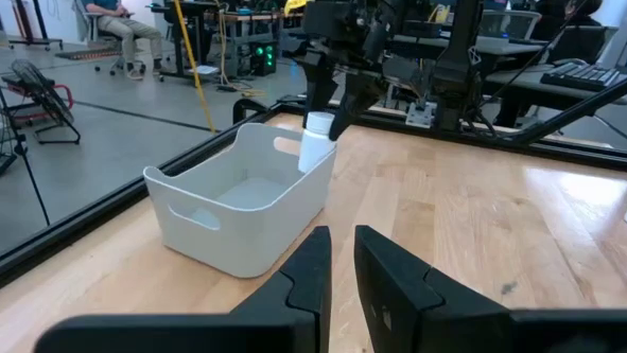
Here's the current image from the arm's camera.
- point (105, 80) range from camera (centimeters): 429
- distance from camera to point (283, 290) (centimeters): 6
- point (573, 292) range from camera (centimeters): 34
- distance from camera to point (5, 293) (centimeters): 28
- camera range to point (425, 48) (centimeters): 122
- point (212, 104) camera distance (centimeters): 378
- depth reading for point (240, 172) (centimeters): 46
